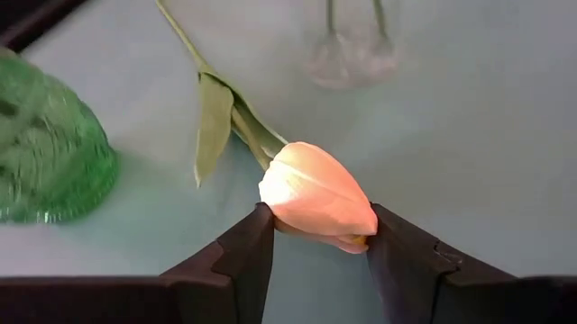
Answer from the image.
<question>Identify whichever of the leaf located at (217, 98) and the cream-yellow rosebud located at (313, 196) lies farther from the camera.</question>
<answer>The leaf lies farther out.</answer>
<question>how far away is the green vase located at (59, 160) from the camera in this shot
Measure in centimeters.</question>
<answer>13.0cm, roughly.</answer>
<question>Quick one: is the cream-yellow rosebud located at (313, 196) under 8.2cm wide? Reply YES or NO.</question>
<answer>YES.</answer>
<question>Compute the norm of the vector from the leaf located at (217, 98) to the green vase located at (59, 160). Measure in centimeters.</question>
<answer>I get 7.8cm.</answer>
